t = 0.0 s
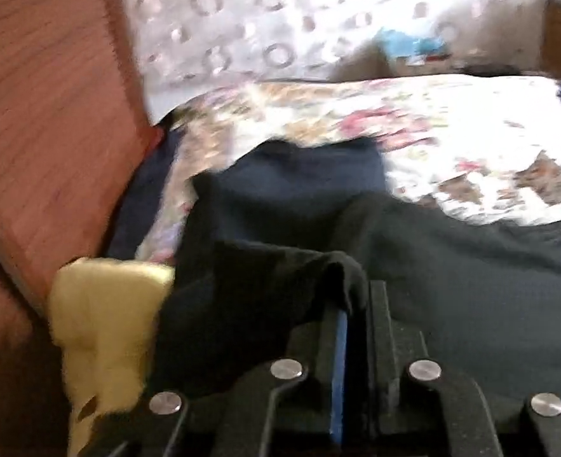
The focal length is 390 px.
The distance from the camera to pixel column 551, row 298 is 26.2 cm.
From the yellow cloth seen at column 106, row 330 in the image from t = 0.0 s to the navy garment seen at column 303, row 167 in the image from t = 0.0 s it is 28.4 cm.
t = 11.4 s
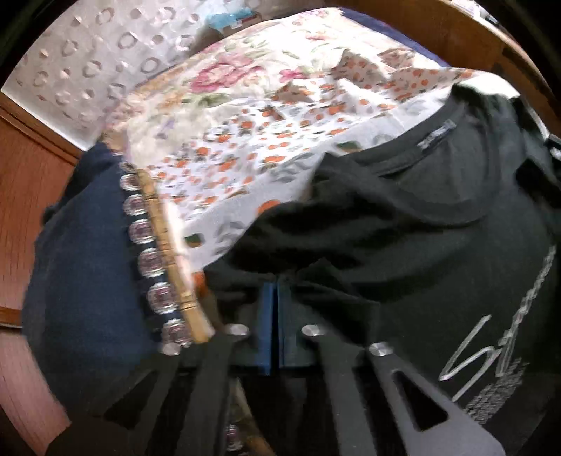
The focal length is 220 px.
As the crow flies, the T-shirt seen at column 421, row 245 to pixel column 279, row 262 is 9.2 cm.
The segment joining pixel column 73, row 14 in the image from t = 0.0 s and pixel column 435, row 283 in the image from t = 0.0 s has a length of 91.6 cm.
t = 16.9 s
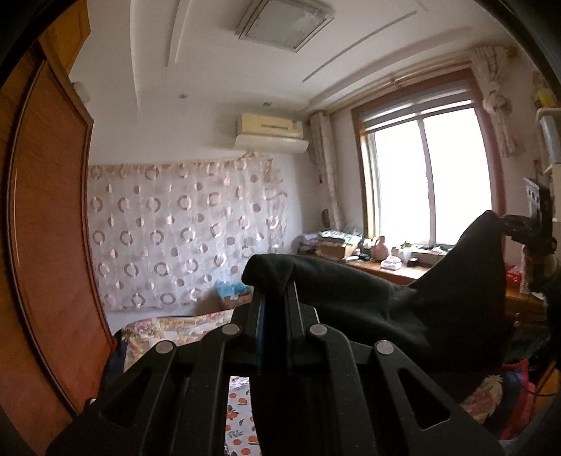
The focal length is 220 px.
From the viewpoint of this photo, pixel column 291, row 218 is 263.4 cm away.
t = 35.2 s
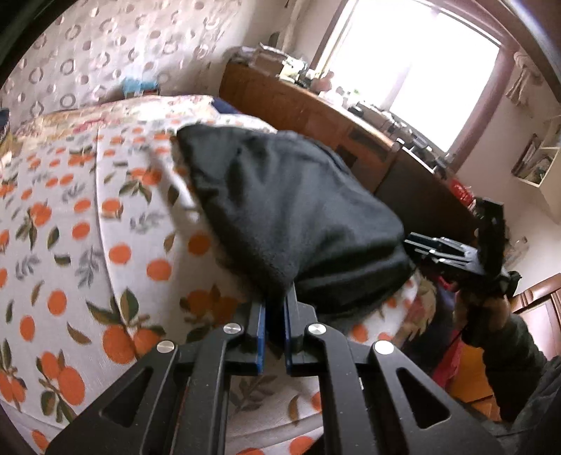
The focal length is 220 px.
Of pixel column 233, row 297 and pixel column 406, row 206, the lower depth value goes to pixel column 233, row 297.
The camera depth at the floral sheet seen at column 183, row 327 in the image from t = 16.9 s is 134.1 cm.
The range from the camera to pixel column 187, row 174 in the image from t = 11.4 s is 51.2 cm.
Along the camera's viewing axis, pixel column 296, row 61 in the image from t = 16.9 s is 155.1 cm out.
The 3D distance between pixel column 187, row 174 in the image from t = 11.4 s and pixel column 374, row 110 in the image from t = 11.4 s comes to 47.3 cm.
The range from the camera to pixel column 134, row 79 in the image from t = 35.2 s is 121.3 cm.
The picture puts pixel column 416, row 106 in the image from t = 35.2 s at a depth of 116.9 cm.
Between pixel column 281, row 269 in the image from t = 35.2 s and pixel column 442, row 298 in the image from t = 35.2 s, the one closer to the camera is pixel column 281, row 269 in the image from t = 35.2 s.
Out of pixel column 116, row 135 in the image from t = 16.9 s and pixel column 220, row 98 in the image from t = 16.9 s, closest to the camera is pixel column 116, row 135 in the image from t = 16.9 s.
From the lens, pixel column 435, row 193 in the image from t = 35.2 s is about 59.2 cm away.
